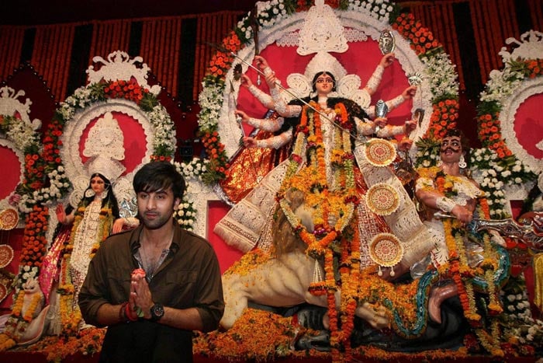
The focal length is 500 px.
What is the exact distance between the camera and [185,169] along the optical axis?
5.93 m

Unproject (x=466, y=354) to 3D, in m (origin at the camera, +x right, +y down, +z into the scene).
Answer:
(1.59, 1.41, 4.04)

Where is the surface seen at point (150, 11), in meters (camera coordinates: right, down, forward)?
(-1.72, -2.41, 7.04)

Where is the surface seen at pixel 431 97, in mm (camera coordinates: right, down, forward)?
(1860, -973, 5777)

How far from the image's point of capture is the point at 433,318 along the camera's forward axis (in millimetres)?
4160

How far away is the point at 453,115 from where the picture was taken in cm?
551

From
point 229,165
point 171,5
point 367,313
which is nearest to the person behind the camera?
point 367,313

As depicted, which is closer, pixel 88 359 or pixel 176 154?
pixel 88 359

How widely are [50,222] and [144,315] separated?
4.41 meters

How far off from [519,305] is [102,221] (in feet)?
14.2

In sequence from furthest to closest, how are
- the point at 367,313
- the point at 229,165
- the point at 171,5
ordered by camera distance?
the point at 171,5
the point at 229,165
the point at 367,313

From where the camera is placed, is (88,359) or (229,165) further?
(229,165)

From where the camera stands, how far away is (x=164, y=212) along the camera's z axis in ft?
8.13

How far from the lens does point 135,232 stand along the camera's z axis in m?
2.58

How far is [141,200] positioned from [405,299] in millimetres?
2652

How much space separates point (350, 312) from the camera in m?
4.19

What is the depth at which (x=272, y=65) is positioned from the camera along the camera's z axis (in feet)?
20.7

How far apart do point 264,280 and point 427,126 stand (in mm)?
2617

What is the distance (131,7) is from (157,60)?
89cm

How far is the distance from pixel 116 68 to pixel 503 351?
18.2 feet

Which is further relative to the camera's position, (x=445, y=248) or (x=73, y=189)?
(x=73, y=189)

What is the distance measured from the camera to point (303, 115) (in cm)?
540

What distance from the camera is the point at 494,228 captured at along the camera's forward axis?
437cm
